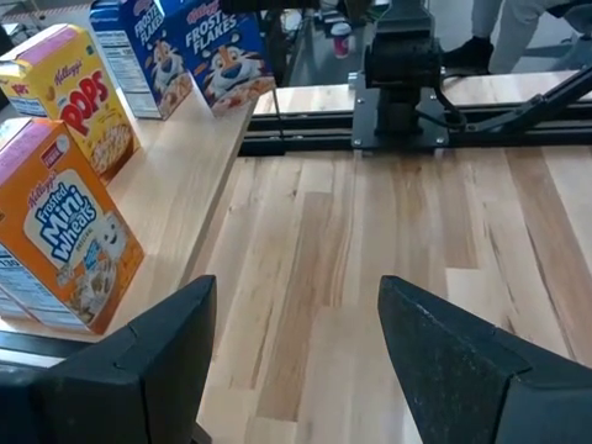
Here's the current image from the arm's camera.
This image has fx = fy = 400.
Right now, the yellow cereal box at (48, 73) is 296mm from the gripper tips.
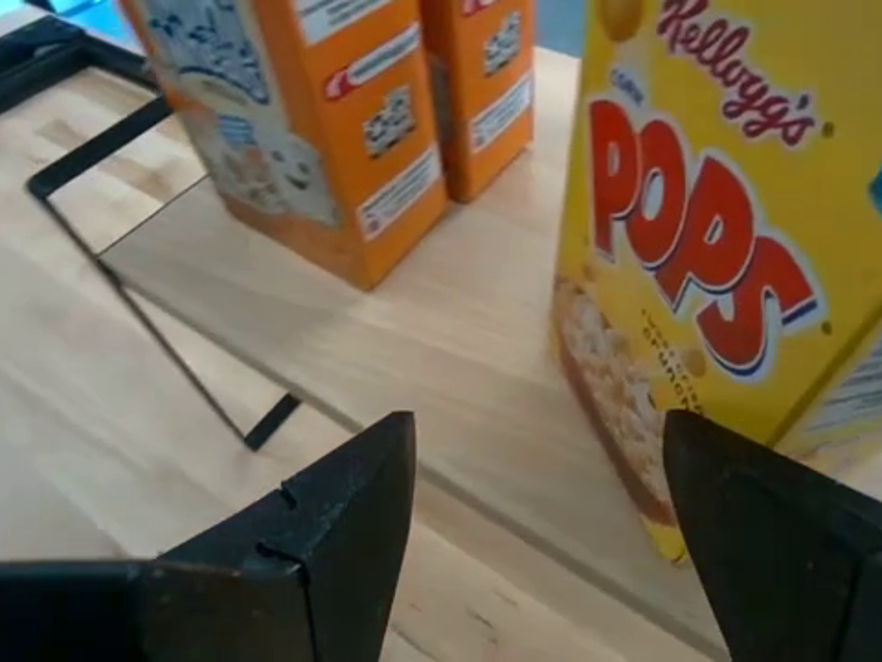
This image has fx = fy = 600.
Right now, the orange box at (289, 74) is 99mm from the gripper tips.
